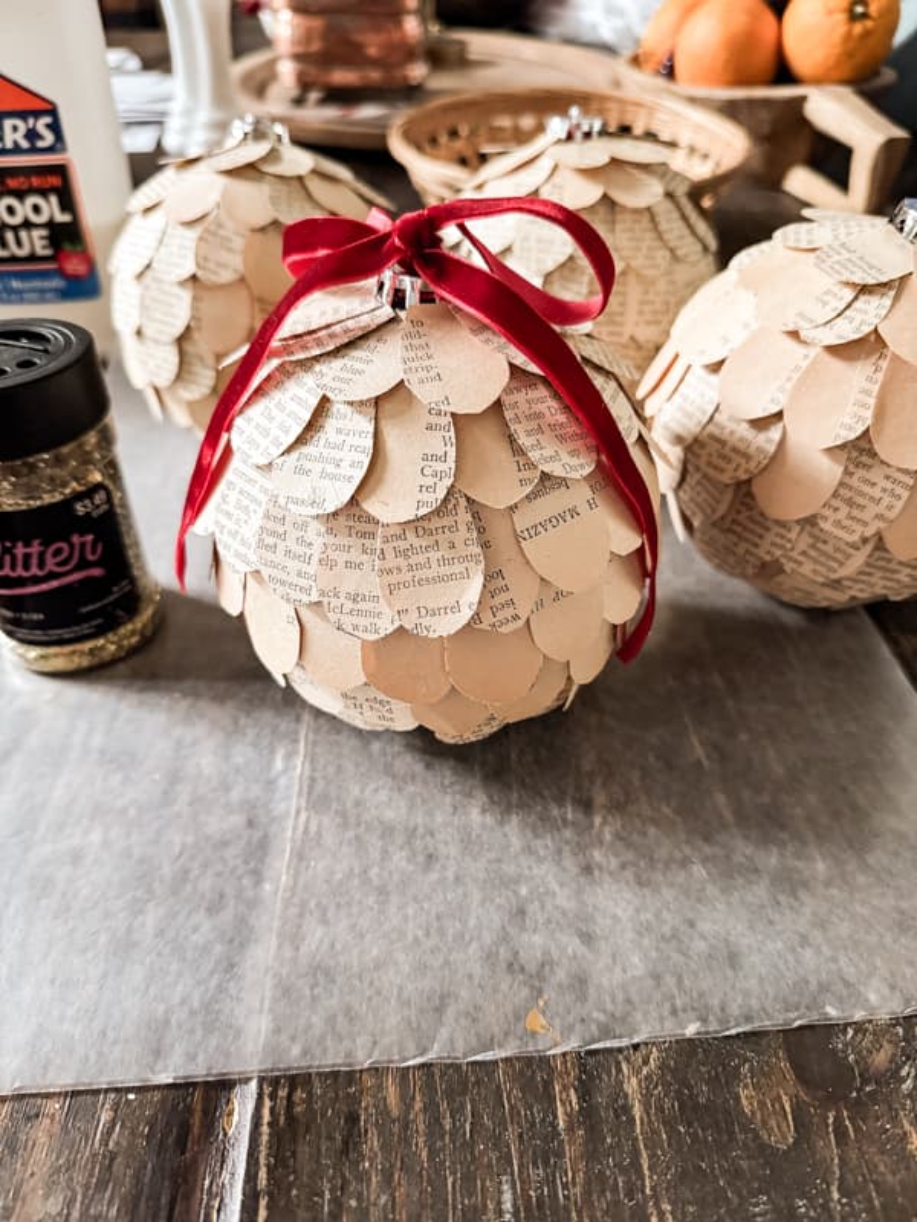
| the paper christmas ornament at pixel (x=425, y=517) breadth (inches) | 4.4 |
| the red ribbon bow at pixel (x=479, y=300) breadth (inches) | 4.8 |
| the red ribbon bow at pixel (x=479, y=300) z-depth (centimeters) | 34.6 |
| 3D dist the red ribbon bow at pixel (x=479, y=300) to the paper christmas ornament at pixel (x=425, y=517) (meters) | 0.055 |
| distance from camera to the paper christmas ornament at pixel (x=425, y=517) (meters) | 0.342 |
